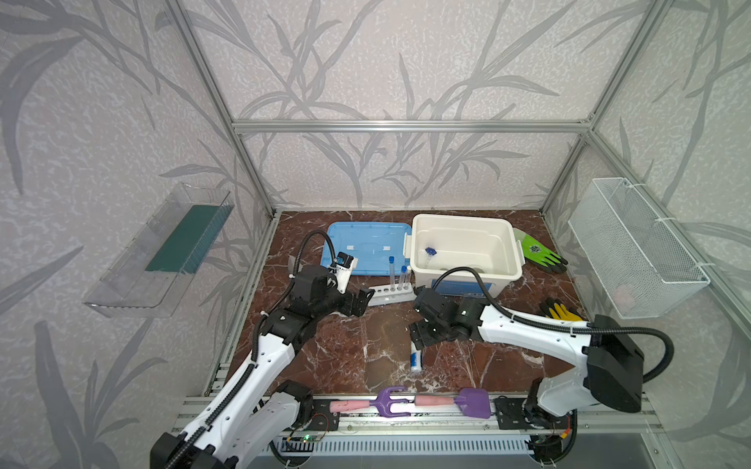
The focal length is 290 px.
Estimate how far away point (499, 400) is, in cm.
77.3
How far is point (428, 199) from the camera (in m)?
1.26
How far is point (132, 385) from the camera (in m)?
0.63
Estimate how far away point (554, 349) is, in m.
0.48
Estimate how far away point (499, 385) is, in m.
0.81
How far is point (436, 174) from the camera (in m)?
1.16
